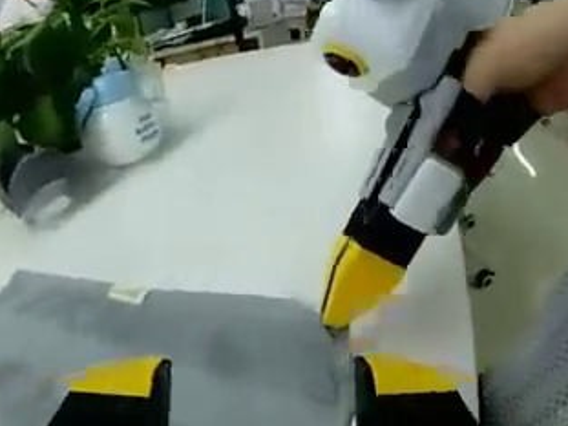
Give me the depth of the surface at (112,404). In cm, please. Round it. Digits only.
8
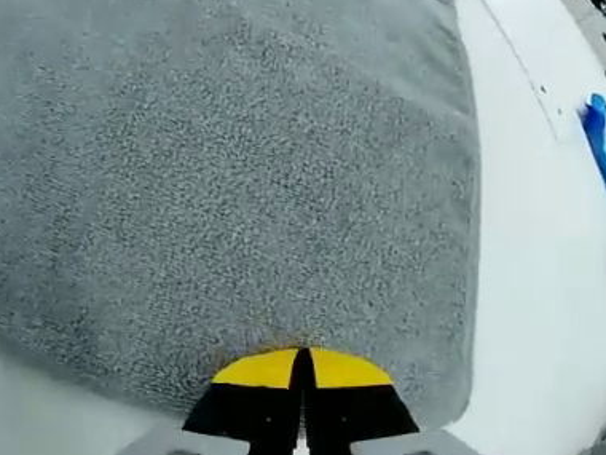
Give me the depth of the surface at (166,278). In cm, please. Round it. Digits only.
11
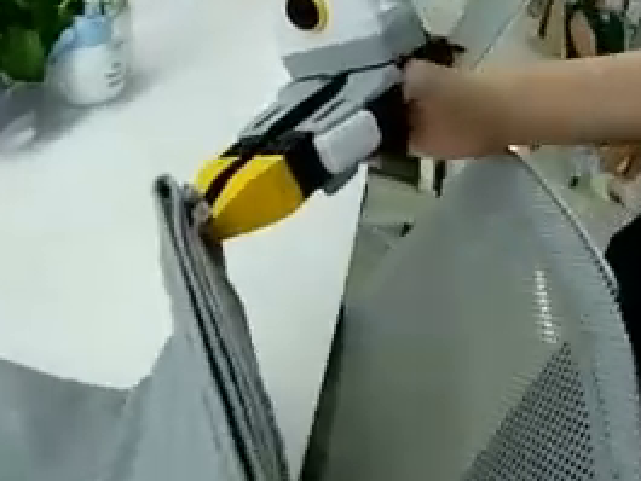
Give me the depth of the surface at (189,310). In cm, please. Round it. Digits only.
16
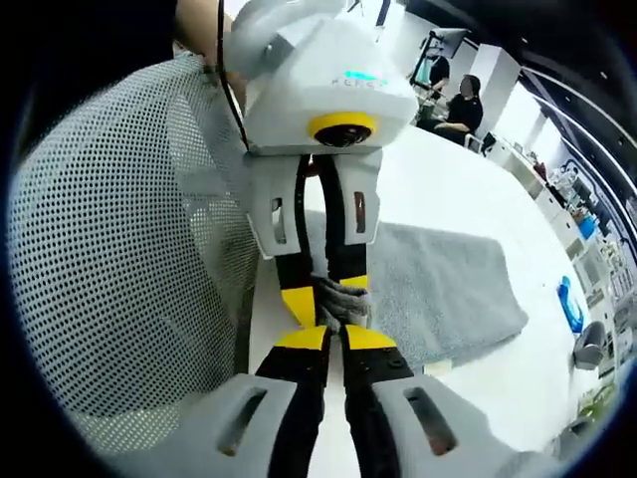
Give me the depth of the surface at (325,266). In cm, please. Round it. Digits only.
22
